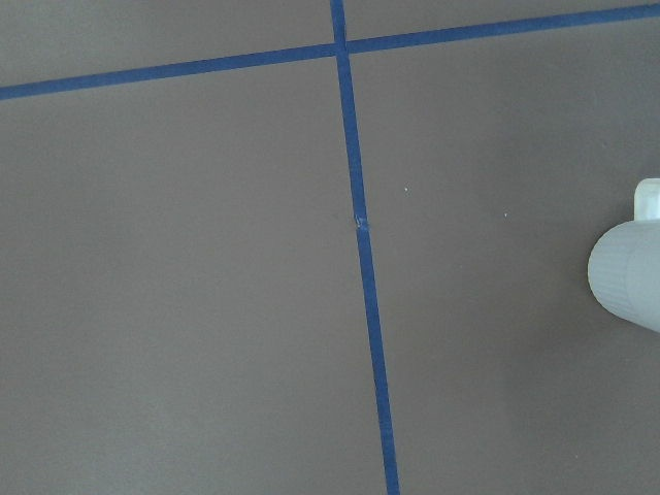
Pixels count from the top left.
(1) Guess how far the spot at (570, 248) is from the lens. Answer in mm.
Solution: about 367 mm
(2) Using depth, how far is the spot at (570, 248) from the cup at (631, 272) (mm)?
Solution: about 55 mm
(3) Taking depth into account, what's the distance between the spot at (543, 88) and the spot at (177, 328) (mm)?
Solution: about 338 mm
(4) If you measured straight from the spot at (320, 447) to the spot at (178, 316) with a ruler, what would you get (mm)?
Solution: about 153 mm
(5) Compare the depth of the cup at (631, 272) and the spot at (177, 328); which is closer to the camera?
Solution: the cup at (631, 272)
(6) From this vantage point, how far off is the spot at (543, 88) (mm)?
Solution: about 362 mm
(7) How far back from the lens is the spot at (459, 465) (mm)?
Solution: about 378 mm
